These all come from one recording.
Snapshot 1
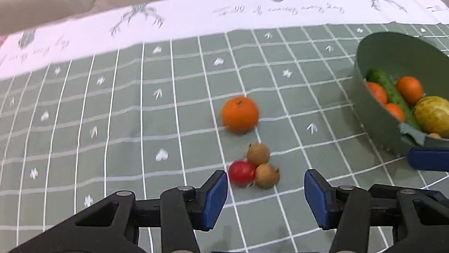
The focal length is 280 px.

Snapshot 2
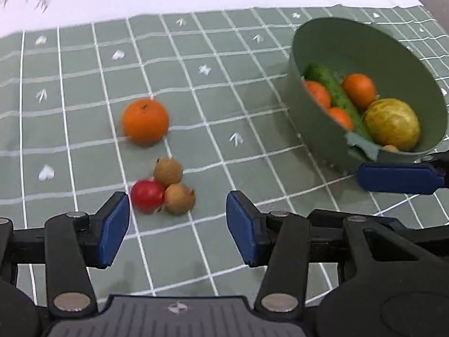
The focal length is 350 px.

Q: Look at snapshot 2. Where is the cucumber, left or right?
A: right
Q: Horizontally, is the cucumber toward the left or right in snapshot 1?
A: right
